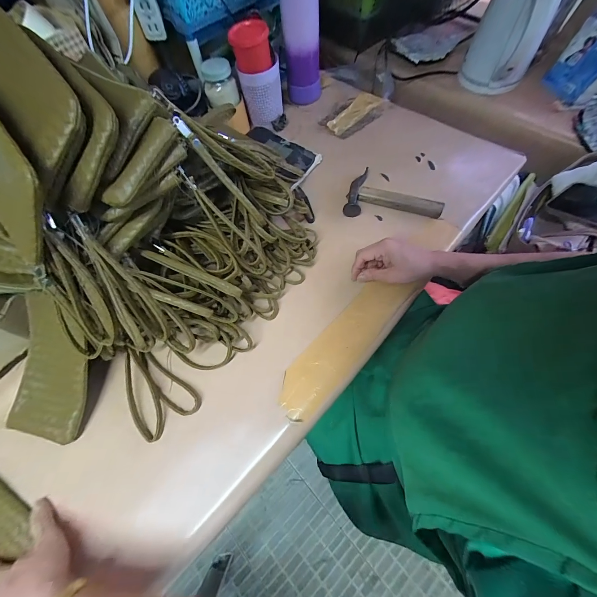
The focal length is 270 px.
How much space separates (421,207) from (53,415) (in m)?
0.68

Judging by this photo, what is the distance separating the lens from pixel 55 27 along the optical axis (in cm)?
44.5

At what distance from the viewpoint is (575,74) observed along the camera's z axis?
2.033ft

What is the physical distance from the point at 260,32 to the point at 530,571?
758mm

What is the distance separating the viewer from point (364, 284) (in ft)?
1.50

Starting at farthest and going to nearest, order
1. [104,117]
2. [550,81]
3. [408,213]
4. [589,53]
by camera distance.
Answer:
[550,81], [589,53], [408,213], [104,117]

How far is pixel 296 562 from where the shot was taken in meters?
0.94

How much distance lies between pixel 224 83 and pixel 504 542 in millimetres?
749

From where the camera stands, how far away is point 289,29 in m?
0.66

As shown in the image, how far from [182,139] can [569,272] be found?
0.40 metres

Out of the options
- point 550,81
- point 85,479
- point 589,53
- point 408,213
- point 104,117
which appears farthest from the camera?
point 550,81

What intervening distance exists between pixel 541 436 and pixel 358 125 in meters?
0.69

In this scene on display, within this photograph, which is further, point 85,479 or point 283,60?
point 283,60

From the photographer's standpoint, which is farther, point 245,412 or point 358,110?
point 358,110

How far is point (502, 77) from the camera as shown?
0.64 m

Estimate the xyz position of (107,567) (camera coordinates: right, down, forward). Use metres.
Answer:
(-0.225, 0.318, 0.318)

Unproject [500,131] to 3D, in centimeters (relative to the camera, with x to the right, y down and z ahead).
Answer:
(47.0, -38.9, 62.7)

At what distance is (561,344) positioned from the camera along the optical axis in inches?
7.00

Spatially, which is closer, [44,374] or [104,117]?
[104,117]

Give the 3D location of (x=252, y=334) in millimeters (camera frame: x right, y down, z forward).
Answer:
(-74, 58, 438)

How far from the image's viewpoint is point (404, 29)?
2.642 ft

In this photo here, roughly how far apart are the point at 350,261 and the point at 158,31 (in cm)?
57.8

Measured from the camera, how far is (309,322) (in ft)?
1.51
